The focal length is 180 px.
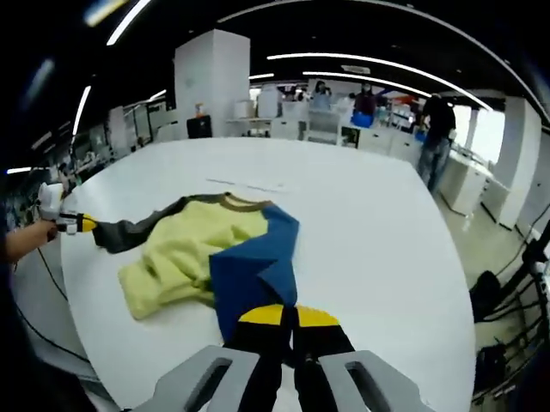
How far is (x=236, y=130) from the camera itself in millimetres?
2743

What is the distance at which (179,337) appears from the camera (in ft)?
0.563

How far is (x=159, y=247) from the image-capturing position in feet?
0.741

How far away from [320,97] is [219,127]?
7.475 feet

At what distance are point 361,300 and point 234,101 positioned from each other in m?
3.302

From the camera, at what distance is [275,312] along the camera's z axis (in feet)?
0.314

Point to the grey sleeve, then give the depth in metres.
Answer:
[137,230], 0.320 metres

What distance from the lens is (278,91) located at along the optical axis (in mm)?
2048

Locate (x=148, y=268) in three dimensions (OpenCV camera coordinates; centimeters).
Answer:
(-21.6, 7.5, 22.2)

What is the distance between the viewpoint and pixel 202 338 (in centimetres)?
17.7

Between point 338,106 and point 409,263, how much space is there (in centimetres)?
217.2

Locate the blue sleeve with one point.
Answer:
(258, 266)

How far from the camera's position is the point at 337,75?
172.43 inches

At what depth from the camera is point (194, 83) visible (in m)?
2.051

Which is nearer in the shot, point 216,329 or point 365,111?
point 216,329

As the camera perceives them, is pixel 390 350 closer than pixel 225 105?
Yes

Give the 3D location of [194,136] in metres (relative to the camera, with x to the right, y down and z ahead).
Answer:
(-1.409, -1.309, 2.369)

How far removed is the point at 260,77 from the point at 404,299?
6.545 meters

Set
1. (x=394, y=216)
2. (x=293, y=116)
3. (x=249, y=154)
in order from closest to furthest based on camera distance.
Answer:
(x=394, y=216), (x=249, y=154), (x=293, y=116)
